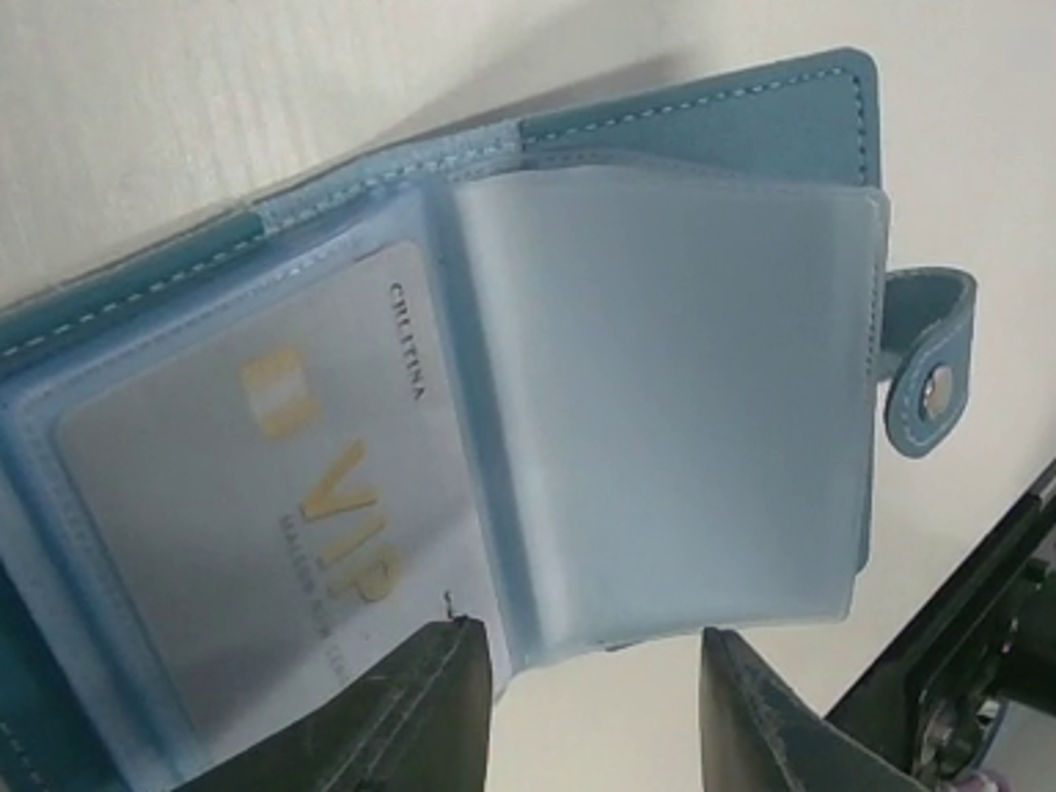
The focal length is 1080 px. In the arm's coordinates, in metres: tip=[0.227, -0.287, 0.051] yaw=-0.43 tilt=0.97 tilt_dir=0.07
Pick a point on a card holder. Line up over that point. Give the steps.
Card holder: at (790, 125)
Where the gripper would land: (416, 554)
Offset right in the picture ≈ 0.060 m
Offset up in the picture ≈ 0.059 m
Picture right, in the arm's axes = (cos(yaw), sin(yaw)) = (cos(-0.43), sin(-0.43)) = (0.909, -0.417)
Picture up, in the arm's axes = (-sin(yaw), cos(yaw)) = (0.417, 0.909)
Move = offset right × picture right + offset up × picture up = 0.060 × (0.909, -0.417) + 0.059 × (0.417, 0.909) = (0.079, 0.029) m
Target = tip + move = (0.227, -0.287) + (0.079, 0.029) = (0.306, -0.258) m
Length of the move = √(0.079² + 0.029²) = 0.084 m
Lined up to begin with (within 0.02 m)? 0.084 ≥ 0.02, so no
